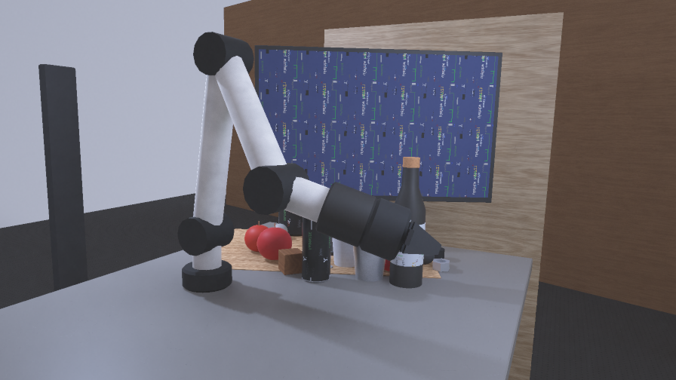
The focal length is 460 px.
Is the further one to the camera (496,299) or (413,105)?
(413,105)

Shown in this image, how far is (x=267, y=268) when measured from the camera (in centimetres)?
90.5

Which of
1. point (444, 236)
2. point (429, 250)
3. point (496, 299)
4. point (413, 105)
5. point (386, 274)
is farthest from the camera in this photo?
point (444, 236)

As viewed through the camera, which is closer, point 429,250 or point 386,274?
point 429,250

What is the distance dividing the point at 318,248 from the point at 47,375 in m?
0.432

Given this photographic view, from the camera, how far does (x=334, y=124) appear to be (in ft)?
3.385

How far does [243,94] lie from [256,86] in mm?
356

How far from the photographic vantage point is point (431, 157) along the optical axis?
3.442 ft

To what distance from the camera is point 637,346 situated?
239.6cm

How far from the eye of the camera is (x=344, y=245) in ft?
2.983

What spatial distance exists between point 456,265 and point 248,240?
17.53 inches

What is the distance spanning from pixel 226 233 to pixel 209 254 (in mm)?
46

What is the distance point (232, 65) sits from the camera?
0.697 m

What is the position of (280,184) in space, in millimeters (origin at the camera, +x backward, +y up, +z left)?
(-590, 7, 74)

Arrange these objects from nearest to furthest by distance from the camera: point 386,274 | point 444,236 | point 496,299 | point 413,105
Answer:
point 496,299 < point 386,274 < point 413,105 < point 444,236

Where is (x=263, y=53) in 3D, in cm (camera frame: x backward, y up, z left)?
(-100.5, 29.8, 16.3)

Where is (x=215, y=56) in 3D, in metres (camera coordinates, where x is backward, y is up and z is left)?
(-0.699, 0.204, 0.187)

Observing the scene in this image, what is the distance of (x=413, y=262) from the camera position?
2.659 ft

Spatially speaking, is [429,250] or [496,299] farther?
[496,299]

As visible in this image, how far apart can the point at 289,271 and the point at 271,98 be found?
1.286 ft

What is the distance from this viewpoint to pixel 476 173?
1.058 m

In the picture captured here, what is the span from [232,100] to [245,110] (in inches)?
1.17

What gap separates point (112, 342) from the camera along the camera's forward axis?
595mm
